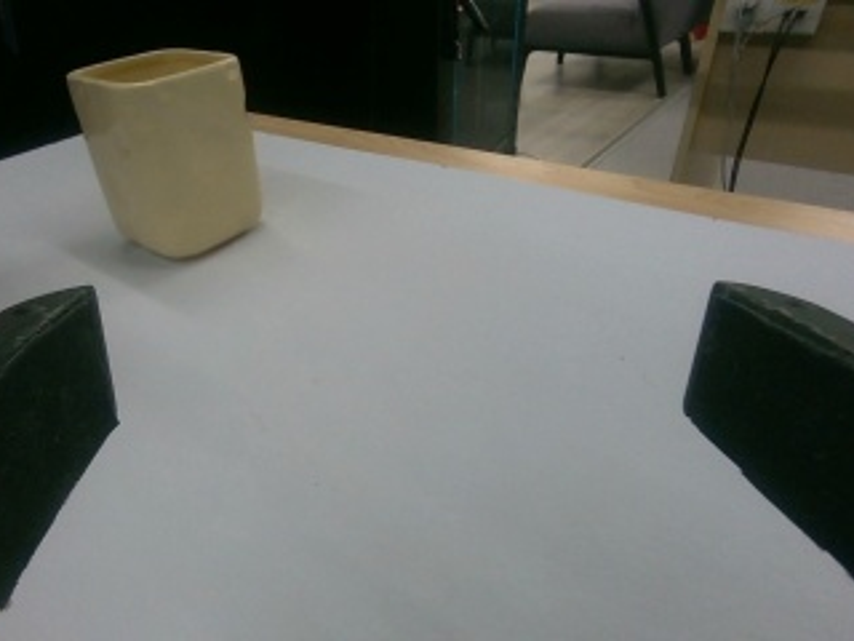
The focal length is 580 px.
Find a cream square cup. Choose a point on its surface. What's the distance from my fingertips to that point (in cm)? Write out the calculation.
Where the fingertips would meet: pixel (402, 354), depth ≈ 11.2 cm
Cream square cup: pixel (169, 150), depth ≈ 33.0 cm
Forward = object depth - fingertip depth = 33.0 - 11.2 = 21.8 cm
Right of the fingertips ≈ -11.5 cm
Down from the fingertips ≈ -10.3 cm
Straight-line distance = √(forward² + right² + down²) = √(21.8² + (-11.5)² + (-10.3)²) = 26.7 cm
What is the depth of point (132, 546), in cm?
20.5
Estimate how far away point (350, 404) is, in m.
0.255
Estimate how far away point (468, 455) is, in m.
0.227
